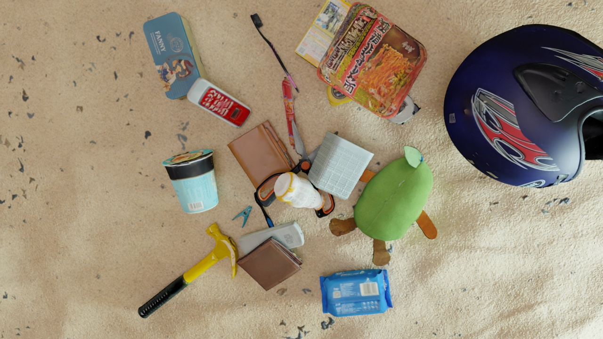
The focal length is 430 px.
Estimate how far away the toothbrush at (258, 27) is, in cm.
91.5
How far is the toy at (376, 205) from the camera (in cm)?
90.0
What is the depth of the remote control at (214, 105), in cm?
91.3
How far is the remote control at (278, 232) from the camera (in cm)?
97.0
